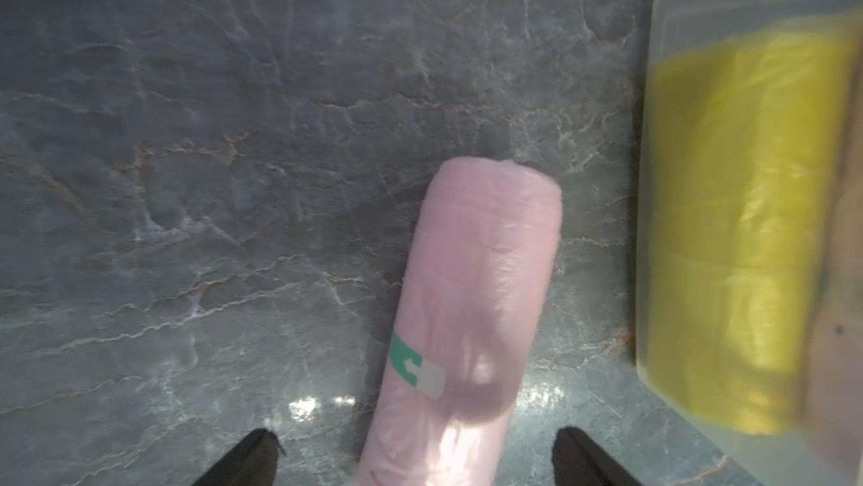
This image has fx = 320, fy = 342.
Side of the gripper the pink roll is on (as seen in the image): right
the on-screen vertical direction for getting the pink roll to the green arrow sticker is down
